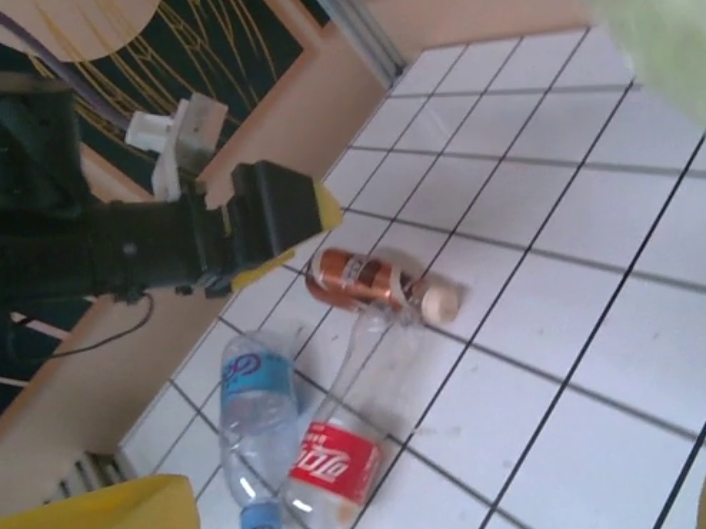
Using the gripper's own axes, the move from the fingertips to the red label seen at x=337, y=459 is 7.4cm to the left, 22.3cm down and 25.0cm forward.
